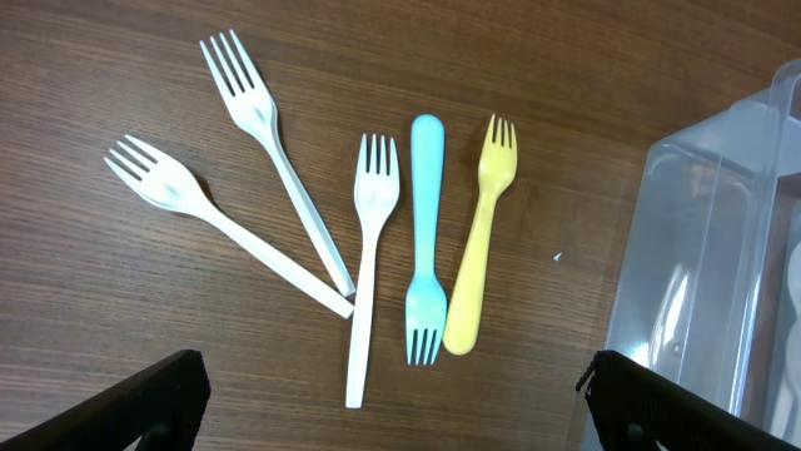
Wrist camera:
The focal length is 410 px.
(1) Which direction, left or right, aligns the end effector with the yellow plastic fork at (498, 152)?
Solution: right
(2) Is the blue fork at (427, 302) right of the gripper or left of it?
Solution: right
(3) Measured only along the gripper's pointing direction, how far away from the fingertips is the yellow plastic fork at (498, 152) in cm? A rough figure will do. Just the number.
Solution: 19
